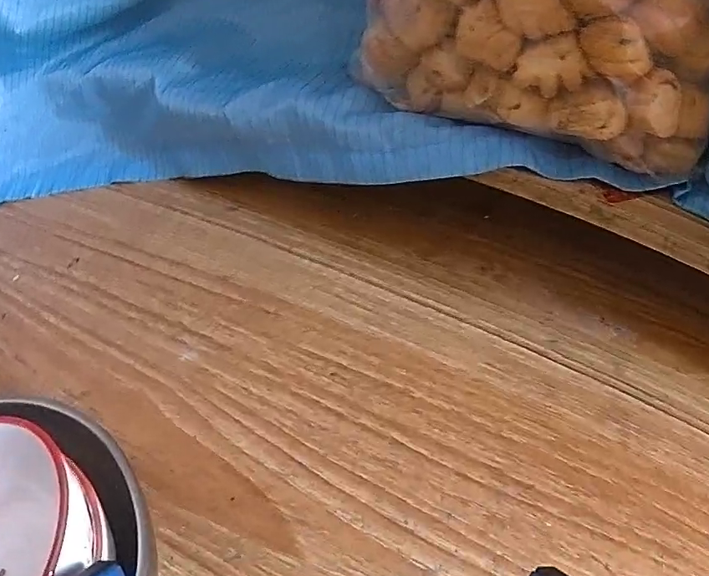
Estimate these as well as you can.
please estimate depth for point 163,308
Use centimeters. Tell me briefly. Somewhere near 28.7 cm.
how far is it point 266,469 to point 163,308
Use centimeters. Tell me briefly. About 10.6 cm.
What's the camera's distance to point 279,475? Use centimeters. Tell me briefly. Estimated at 21.8 cm.
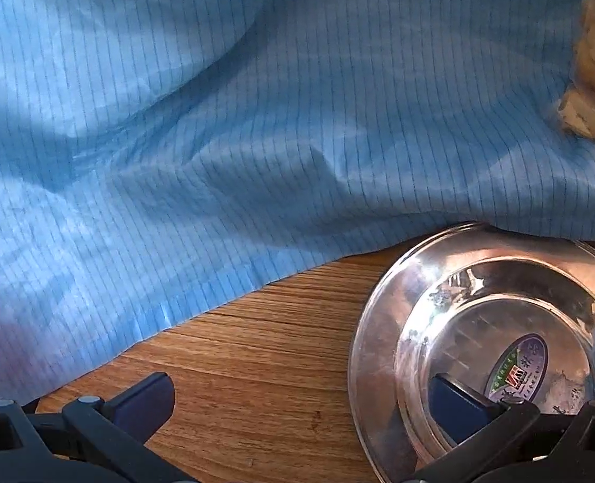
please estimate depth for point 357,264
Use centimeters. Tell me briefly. Somewhere near 20.8 cm.
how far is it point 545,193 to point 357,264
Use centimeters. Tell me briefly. About 10.4 cm.
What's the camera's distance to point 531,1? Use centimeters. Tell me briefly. Estimated at 14.5 cm.
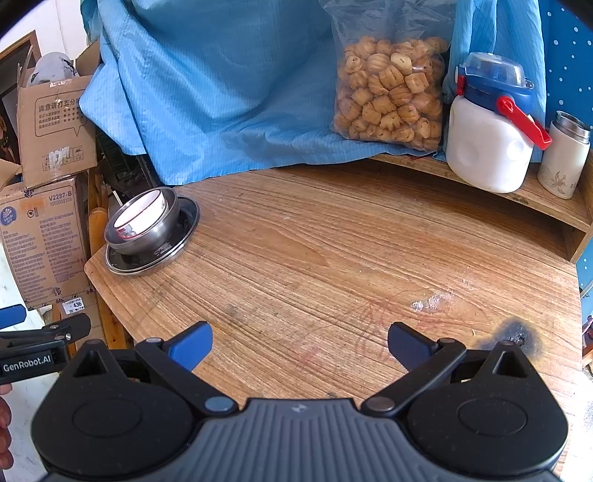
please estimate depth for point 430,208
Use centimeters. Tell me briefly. Somewhere near 35.3 cm.
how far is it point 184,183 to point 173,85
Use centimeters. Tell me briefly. About 19.3 cm.
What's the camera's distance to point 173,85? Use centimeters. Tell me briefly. Estimated at 37.5 cm.
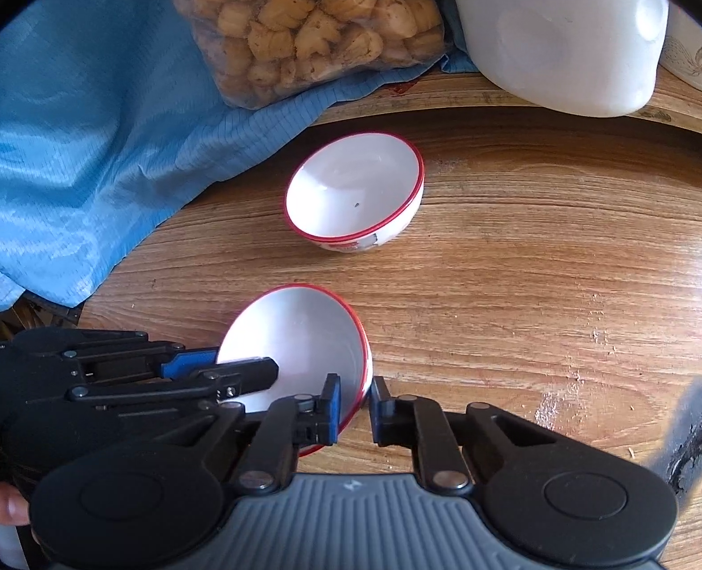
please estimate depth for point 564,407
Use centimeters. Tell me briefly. Somewhere near 12.6 cm.
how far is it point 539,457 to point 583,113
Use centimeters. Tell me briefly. About 14.5 cm.
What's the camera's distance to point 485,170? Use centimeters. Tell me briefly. Estimated at 20.0 cm.
